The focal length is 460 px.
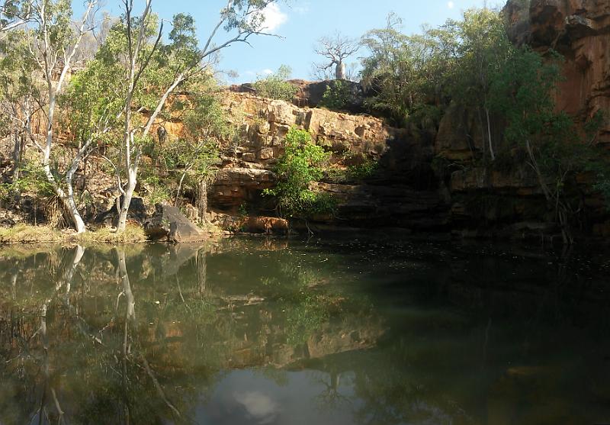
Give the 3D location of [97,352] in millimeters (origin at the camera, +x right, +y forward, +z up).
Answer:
(-2195, 4832, -1474)

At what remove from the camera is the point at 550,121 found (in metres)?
17.4

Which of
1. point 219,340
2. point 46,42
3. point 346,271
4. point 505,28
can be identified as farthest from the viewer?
point 505,28

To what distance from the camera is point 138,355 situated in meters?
4.75

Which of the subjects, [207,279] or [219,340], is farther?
[207,279]

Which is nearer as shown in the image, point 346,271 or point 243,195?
point 346,271

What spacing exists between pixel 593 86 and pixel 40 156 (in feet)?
76.2

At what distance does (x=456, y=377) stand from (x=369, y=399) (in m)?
0.95

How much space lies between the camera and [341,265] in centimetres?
1160

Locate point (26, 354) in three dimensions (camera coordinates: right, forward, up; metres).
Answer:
(-2.86, 4.70, -1.46)

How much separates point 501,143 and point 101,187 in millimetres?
19226

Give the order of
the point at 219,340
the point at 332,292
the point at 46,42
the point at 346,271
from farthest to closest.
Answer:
the point at 46,42 → the point at 346,271 → the point at 332,292 → the point at 219,340

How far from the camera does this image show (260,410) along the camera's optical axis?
11.8ft

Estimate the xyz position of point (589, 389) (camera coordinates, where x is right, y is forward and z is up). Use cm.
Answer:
(247, 397, -154)

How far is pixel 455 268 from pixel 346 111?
20818mm

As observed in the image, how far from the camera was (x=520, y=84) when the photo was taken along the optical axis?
57.8ft

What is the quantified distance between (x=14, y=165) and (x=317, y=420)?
823 inches

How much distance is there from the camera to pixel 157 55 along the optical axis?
18422mm

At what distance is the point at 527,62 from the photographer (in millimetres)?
16875

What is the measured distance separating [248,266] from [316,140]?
14729 millimetres

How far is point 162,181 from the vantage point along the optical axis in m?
21.9

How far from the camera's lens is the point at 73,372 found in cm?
423
